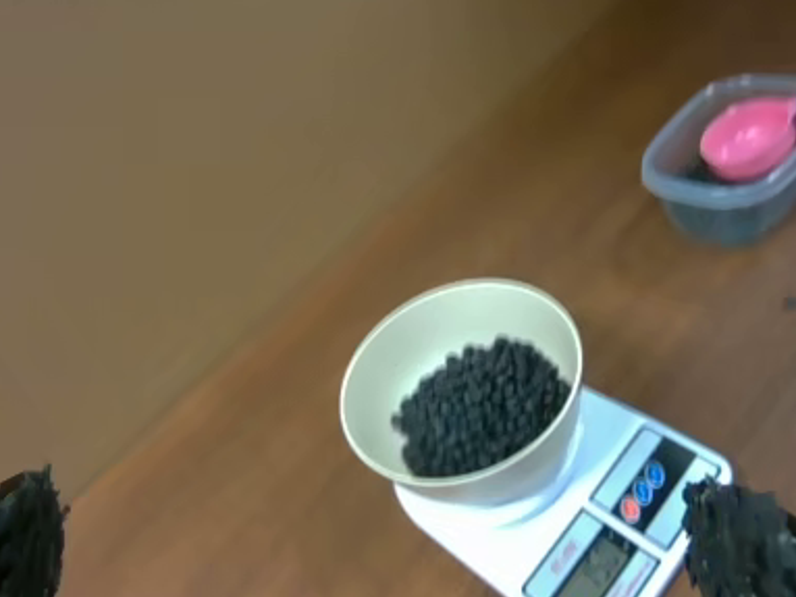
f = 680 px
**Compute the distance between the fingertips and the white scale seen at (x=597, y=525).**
Around 14.5 inches.

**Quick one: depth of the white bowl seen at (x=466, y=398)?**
Around 18.7 inches.

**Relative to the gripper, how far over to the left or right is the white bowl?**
Right by 2.1 inches.

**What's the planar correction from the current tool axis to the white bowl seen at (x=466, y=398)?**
Right by 2.1 inches, down by 8.4 inches.

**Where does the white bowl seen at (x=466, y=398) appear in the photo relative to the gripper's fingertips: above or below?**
Above.

